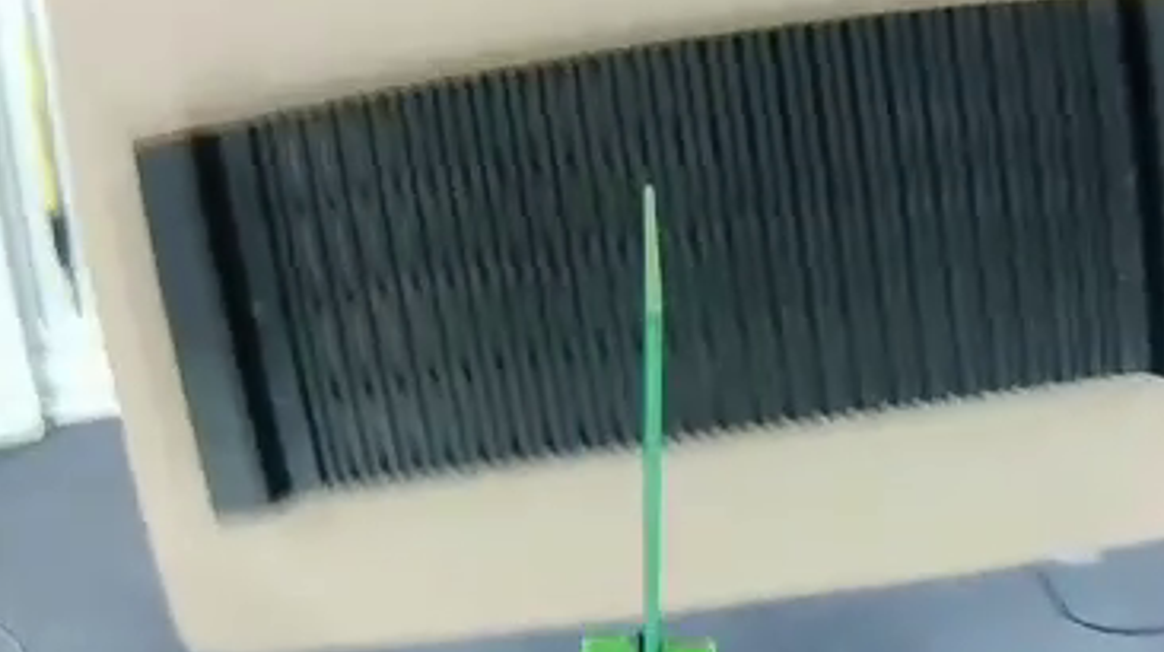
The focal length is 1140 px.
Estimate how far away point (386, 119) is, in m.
0.490
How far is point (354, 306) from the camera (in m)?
0.510
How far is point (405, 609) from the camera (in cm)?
56.9
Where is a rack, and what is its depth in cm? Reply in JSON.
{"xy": [888, 287], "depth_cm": 50.1}
